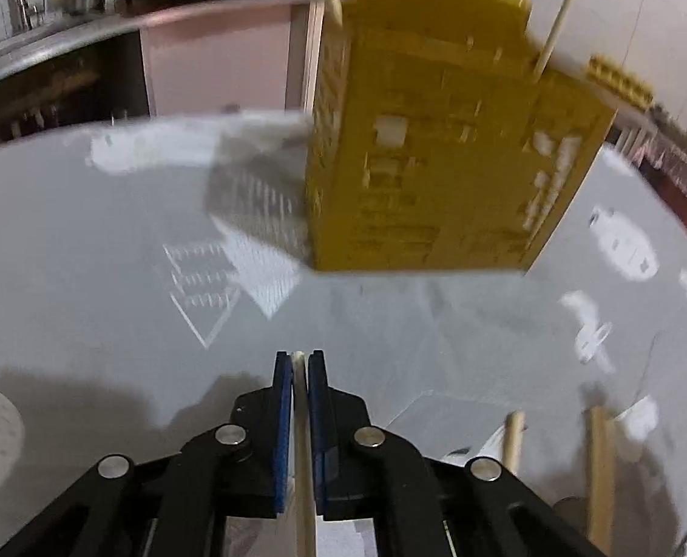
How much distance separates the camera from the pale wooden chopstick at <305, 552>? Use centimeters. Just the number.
9.0
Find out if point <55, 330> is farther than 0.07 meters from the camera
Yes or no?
Yes.
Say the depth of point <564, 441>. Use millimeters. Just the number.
163
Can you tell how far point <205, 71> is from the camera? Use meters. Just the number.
0.910
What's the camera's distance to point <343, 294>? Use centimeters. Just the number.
20.0
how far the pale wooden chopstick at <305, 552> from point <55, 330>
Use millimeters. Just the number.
159
